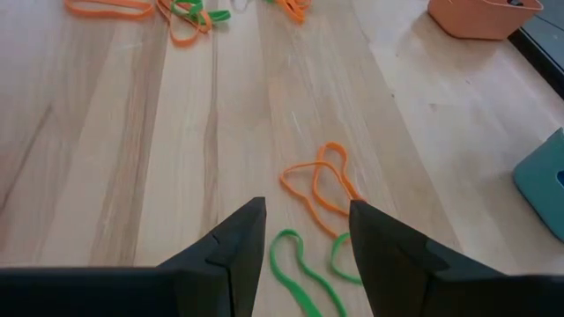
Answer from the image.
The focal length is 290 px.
Distance, please: fingertips to the corner teal basket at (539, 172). roughly 26.0cm
